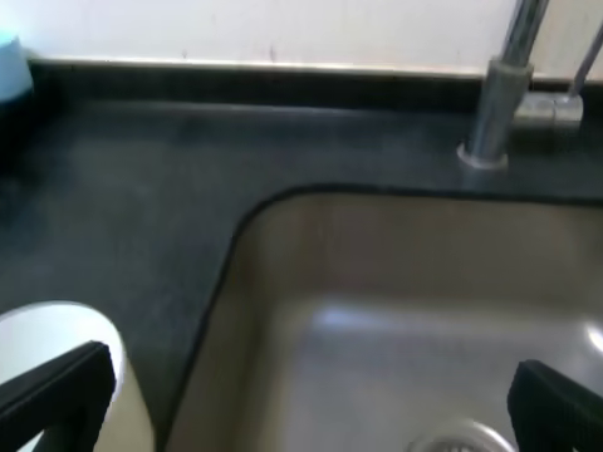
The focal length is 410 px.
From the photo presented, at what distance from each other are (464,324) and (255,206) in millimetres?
227

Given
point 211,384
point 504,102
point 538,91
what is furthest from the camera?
point 538,91

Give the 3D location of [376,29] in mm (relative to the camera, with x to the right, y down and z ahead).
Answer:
(79, -206, 430)

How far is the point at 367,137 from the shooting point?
0.42 m

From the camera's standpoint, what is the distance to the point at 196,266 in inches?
11.84

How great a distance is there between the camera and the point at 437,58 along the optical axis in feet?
1.45

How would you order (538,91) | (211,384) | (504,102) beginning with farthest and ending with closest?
1. (538,91)
2. (504,102)
3. (211,384)

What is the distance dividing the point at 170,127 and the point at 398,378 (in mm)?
338

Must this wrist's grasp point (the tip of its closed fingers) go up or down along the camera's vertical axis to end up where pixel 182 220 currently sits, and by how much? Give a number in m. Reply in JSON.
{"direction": "up", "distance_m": 0.040}

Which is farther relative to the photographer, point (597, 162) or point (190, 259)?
point (597, 162)

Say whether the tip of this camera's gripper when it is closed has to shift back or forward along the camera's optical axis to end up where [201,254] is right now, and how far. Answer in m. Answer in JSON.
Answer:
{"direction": "forward", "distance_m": 0.213}

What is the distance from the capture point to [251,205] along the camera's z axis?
0.35m

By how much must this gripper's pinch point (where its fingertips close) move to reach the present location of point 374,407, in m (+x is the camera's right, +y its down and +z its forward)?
(0.058, 0.115, 0.240)

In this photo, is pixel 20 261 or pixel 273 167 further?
pixel 273 167

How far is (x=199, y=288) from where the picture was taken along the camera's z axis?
28.6 centimetres

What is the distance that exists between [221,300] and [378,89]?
0.29m

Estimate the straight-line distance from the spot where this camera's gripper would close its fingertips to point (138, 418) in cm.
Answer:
12.0

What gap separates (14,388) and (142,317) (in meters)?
0.21

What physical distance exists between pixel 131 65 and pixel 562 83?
46.1 cm

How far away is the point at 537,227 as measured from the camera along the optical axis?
1.163 feet

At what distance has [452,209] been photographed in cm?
35.3

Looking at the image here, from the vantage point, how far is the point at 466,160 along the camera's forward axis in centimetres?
38.5

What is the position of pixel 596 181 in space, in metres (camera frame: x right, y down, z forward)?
(0.263, -0.040, 0.359)

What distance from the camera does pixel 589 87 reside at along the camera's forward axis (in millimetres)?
418

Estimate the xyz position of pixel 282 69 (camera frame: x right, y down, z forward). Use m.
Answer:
(-0.021, -0.170, 0.448)

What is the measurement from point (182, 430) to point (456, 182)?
0.29 meters

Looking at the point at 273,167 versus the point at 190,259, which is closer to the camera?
the point at 190,259
